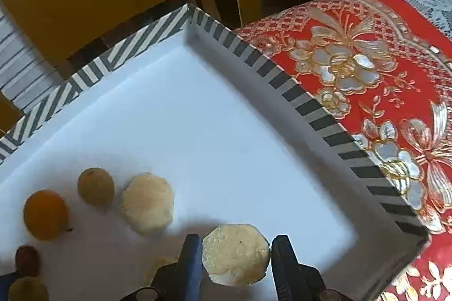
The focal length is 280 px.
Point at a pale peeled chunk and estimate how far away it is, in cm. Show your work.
Pixel: (234, 251)
Edges: (236, 224), (236, 285)
Size in pixels = 285 − 224 = 61 px
Real size ≈ 2.7 cm
Depth = focal length × real size / size in pixels = 280 × 2.7 / 61 = 12.4 cm
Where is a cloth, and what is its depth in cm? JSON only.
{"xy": [421, 123], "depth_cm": 16.7}
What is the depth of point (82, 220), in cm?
17.1
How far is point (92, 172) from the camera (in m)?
0.16
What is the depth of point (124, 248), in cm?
16.0
